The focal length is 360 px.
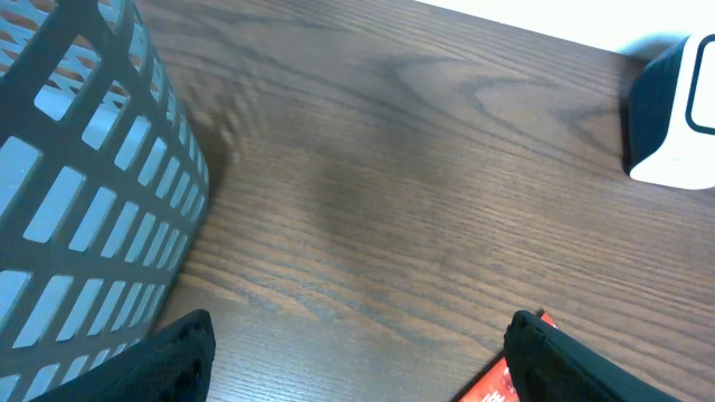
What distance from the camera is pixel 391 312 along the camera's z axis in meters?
0.31

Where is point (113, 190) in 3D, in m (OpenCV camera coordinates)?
(-0.105, -0.005, 0.153)

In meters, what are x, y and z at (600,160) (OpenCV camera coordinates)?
(0.246, -0.042, 0.368)

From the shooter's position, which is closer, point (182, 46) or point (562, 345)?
point (562, 345)

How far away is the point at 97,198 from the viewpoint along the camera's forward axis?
0.15 m

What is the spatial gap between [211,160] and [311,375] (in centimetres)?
20.5

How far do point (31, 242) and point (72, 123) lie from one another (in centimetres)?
4.2

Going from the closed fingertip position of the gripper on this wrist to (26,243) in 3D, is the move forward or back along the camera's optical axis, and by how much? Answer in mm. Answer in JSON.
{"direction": "forward", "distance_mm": 21}

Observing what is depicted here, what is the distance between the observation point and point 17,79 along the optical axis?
95 millimetres

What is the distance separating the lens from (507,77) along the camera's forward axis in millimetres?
388

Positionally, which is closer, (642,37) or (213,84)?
(213,84)

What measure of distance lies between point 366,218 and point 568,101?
25.6 cm

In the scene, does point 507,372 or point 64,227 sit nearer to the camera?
point 64,227

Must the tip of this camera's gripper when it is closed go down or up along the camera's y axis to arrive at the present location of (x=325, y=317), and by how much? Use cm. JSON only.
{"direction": "down", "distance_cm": 6.2}

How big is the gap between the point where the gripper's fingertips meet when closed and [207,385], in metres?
0.04

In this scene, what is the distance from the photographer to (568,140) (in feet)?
1.22

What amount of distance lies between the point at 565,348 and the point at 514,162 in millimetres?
315

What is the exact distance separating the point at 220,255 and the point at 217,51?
0.21m

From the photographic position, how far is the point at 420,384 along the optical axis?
29.1 centimetres

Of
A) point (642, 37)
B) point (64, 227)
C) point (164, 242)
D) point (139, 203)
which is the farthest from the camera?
point (642, 37)

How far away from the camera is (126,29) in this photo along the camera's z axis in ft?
0.44

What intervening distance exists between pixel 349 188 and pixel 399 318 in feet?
0.40

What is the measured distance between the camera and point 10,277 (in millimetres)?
122

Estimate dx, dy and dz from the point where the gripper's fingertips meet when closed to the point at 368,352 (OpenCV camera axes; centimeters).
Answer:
(0.7, 8.9, 20.0)

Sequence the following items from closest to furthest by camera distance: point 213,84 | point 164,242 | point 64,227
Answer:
point 64,227
point 164,242
point 213,84

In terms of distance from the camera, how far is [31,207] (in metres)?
0.11

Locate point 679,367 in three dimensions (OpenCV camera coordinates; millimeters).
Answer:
(279, 146, 315)
